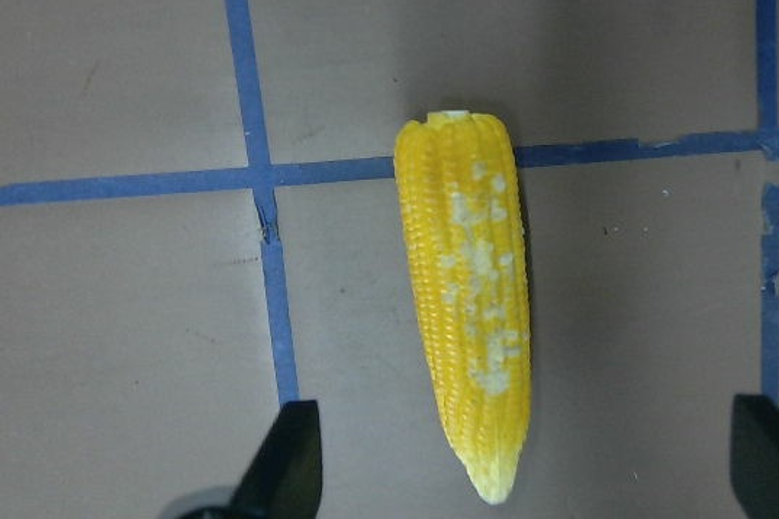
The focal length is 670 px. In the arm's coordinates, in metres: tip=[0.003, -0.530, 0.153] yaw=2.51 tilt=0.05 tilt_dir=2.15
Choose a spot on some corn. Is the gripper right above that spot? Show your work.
Corn: pixel (453, 163)
Going straight down, the gripper lands at: (487, 277)
Error right in the image ≈ -0.013 m
Error up in the image ≈ 0.049 m
Image right, in the arm's axes = (cos(yaw), sin(yaw)) = (cos(2.51), sin(2.51)) = (-0.807, 0.590)
Image up, in the arm's axes = (-sin(yaw), cos(yaw)) = (-0.590, -0.807)
Move = error right × image right + error up × image up = -0.013 × (-0.807, 0.590) + 0.049 × (-0.590, -0.807) = (-0.018, -0.047) m
Goal = tip + move = (0.003, -0.530) + (-0.018, -0.047) = (-0.015, -0.577) m
Distance to move = √((-0.018)² + (-0.047)²) = 0.050 m
Lined up (within 0.02 m)? 0.050 ≥ 0.02, so no
